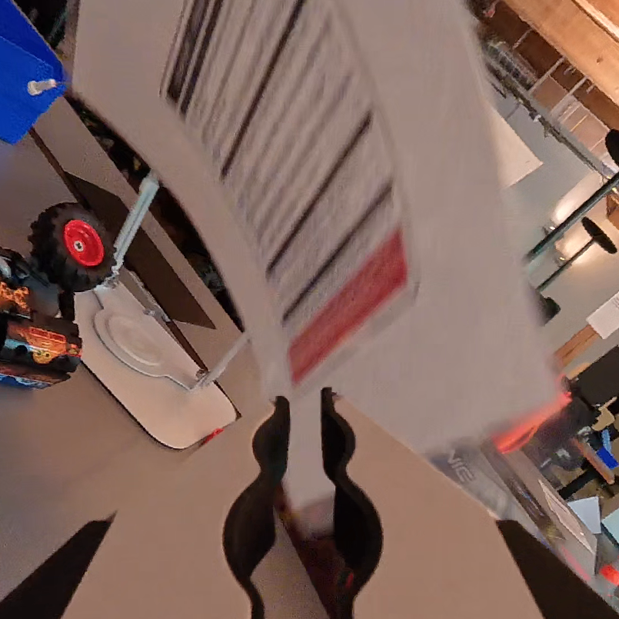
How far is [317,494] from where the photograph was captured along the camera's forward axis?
26.9 centimetres

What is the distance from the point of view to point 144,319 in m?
0.667

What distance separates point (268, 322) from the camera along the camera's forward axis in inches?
11.93

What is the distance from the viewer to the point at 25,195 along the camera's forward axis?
69.8cm

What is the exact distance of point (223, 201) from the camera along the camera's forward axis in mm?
319

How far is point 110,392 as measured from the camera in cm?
51.8

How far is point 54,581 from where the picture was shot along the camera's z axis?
7.6 cm

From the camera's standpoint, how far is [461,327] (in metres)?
0.214

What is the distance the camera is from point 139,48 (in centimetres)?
32.6
